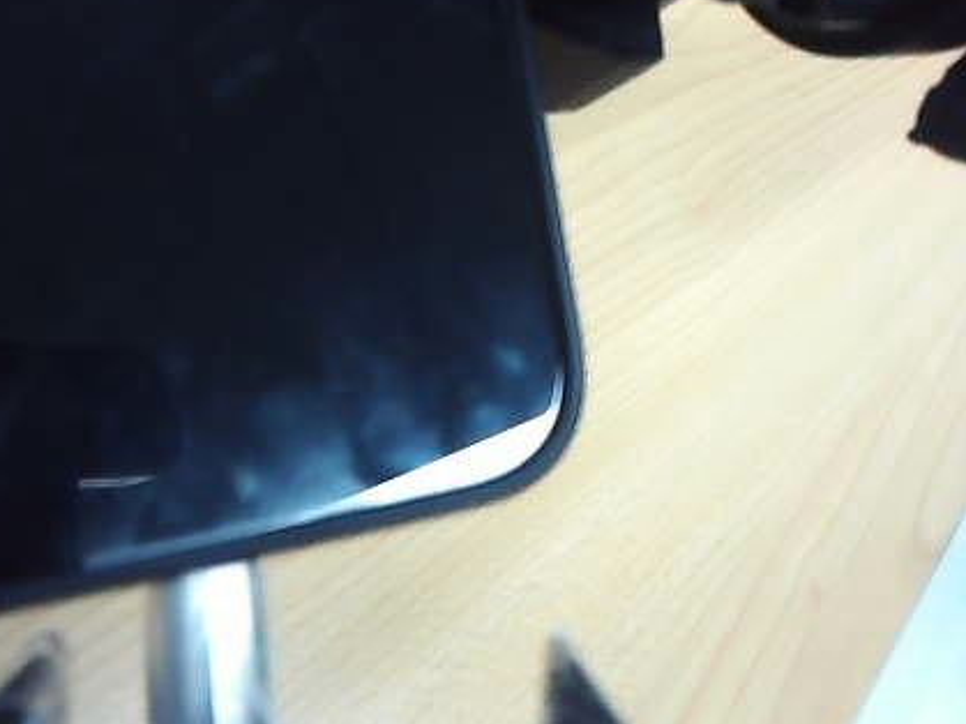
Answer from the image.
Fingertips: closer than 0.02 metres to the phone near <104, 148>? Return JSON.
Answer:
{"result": false}
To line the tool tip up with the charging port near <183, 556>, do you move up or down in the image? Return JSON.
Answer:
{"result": "up"}
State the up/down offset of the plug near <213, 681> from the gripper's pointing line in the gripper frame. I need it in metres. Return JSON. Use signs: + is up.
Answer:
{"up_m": 0.004}
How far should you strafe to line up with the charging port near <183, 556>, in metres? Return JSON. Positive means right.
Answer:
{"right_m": -0.010}
